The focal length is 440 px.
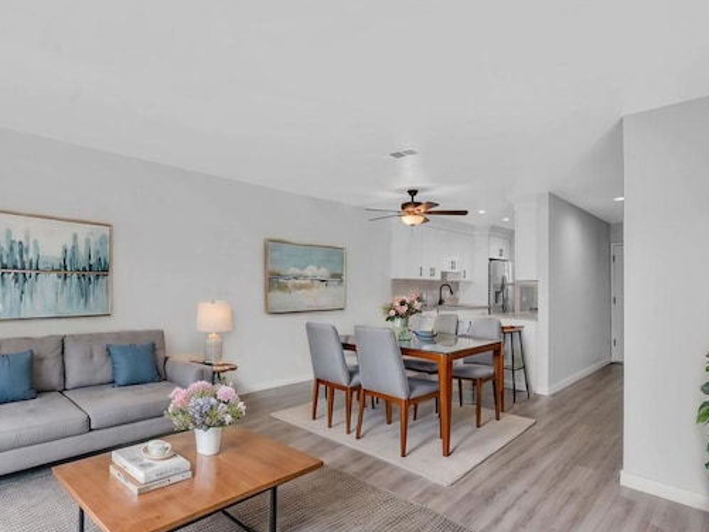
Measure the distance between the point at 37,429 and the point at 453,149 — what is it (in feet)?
11.9

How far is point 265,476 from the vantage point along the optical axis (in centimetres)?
204

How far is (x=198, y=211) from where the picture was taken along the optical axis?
458 cm

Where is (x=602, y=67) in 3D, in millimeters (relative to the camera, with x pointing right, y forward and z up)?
(1296, 2354, 1042)

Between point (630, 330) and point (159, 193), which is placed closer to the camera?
point (630, 330)

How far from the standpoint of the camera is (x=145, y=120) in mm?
3160

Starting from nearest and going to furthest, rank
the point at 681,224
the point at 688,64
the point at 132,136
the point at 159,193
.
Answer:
the point at 688,64
the point at 681,224
the point at 132,136
the point at 159,193

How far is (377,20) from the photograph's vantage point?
1962 mm

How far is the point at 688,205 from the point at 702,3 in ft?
4.27

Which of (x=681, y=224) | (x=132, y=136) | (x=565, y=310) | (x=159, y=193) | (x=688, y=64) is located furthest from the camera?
(x=565, y=310)

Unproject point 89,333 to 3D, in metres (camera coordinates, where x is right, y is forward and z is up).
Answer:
(-2.28, 3.68, -0.58)

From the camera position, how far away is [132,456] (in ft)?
6.85

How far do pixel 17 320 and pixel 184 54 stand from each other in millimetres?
2598

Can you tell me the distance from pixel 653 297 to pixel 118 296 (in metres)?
4.22

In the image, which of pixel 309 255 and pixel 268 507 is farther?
pixel 309 255

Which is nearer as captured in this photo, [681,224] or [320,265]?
[681,224]

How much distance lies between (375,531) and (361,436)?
4.60ft

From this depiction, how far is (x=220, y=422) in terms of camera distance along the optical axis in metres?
2.22

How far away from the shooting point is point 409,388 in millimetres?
3439

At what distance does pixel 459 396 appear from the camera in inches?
189

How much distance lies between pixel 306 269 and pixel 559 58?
394 centimetres

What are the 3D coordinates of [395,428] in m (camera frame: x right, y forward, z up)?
(0.36, 3.93, -1.46)

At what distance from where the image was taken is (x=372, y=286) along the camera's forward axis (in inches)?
263
